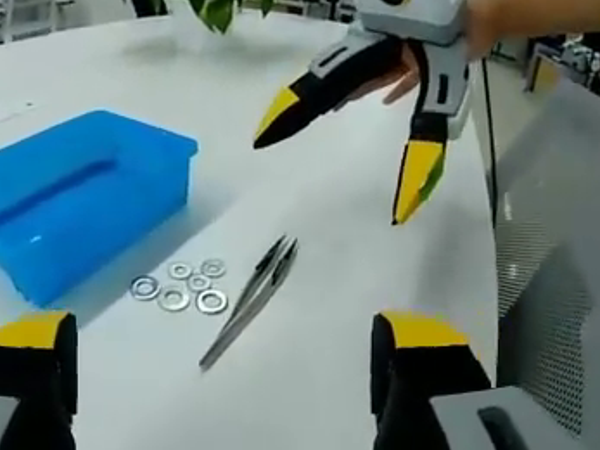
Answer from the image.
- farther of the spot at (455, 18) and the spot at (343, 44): spot at (343, 44)
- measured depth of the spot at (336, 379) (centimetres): 19.0
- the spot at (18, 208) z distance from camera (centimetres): 22.9
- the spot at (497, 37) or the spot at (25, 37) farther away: spot at (25, 37)
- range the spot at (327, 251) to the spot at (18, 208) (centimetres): 24.8
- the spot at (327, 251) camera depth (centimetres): 27.4
